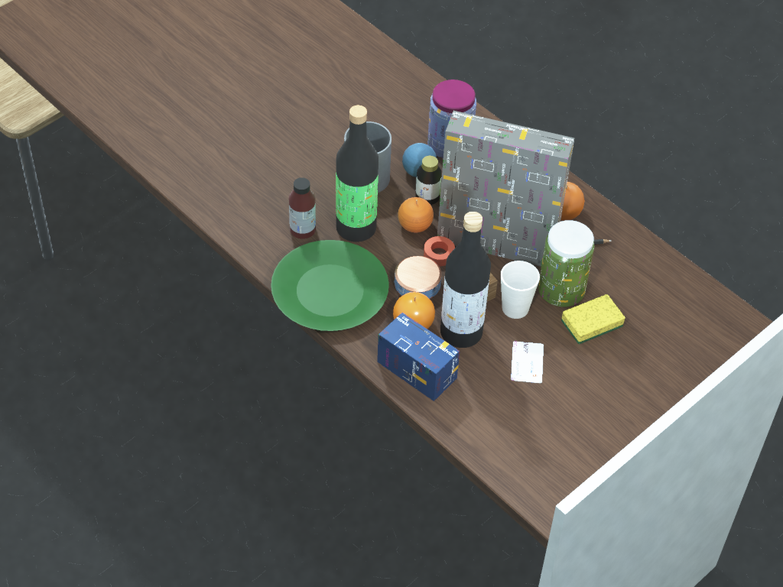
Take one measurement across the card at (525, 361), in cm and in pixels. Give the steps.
Physical size: about 5.2 cm
Edges: (512, 361), (542, 363)
Apparent size = sqrt((542 - 512)^2 + (363 - 361)^2) = 30 px
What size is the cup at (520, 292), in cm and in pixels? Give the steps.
Physical size: about 10.2 cm
Edges: (520, 261), (520, 317)
Apparent size = 317 - 261 = 56 px
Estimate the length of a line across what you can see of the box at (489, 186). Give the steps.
Physical size: about 22.0 cm
Edges: (442, 176), (563, 203)
Apparent size = sqrt((563 - 442)^2 + (203 - 176)^2) = 124 px
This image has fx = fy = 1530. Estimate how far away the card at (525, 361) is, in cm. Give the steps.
Distance from the camera = focal length * physical size / apparent size = 1530 * 5.2 / 30 = 265.2 cm
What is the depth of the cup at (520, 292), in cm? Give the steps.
Distance from the camera = focal length * physical size / apparent size = 1530 * 10.2 / 56 = 278.7 cm
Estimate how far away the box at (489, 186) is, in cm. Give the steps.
Distance from the camera = focal length * physical size / apparent size = 1530 * 22.0 / 124 = 271.5 cm
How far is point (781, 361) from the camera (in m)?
2.730
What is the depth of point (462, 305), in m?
2.621
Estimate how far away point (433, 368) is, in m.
2.582
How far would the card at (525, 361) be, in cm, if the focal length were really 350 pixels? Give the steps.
Distance from the camera = focal length * physical size / apparent size = 350 * 5.2 / 30 = 60.7 cm
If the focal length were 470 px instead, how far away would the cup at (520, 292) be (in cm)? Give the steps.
Distance from the camera = focal length * physical size / apparent size = 470 * 10.2 / 56 = 85.6 cm
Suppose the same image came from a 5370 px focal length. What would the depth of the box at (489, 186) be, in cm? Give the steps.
Distance from the camera = focal length * physical size / apparent size = 5370 * 22.0 / 124 = 952.7 cm
